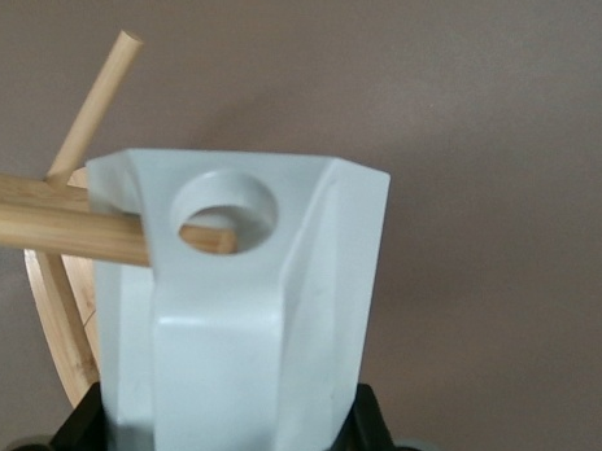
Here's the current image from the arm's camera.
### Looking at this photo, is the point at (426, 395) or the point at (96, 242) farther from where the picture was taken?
The point at (426, 395).

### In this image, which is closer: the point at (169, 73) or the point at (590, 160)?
The point at (169, 73).

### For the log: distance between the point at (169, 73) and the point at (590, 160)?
341 millimeters.

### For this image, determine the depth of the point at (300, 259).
105 millimeters.

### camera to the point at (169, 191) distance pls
107 millimeters.

